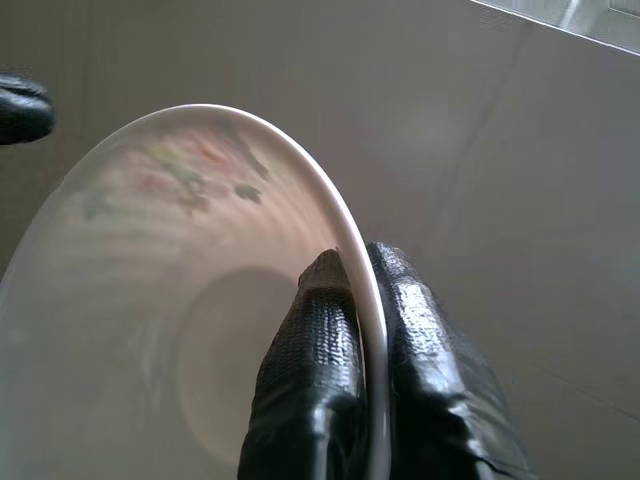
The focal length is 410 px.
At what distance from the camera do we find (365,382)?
6.5 centimetres

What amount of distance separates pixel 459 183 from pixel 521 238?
6.9 centimetres

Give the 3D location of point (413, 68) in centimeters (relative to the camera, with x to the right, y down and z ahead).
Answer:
(7.3, -12.8, 31.0)

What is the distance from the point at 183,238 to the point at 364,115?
8.88 inches

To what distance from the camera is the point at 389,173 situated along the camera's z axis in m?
0.346

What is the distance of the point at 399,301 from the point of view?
69 millimetres

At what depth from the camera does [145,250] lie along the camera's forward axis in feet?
0.501

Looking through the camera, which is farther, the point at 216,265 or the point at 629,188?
the point at 629,188

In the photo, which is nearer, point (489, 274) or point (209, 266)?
point (209, 266)

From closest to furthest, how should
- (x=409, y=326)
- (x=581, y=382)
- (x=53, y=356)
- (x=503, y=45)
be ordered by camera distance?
(x=409, y=326) < (x=53, y=356) < (x=503, y=45) < (x=581, y=382)

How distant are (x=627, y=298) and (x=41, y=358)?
0.389 meters

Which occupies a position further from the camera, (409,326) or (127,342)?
(127,342)

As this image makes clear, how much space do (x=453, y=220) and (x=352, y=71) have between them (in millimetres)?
149

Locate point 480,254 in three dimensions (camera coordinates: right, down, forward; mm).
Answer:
(139, 17, 347)

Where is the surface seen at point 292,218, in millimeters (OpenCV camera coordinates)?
(-8, -5, 125)

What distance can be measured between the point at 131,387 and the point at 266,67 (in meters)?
0.276

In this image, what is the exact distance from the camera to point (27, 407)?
13.7cm

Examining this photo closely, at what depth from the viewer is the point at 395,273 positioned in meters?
0.075

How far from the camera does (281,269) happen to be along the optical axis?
0.141m

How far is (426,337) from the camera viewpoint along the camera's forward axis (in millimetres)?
63

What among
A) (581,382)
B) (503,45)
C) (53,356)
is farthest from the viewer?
(581,382)

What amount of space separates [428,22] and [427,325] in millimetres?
295

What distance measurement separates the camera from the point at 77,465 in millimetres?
137
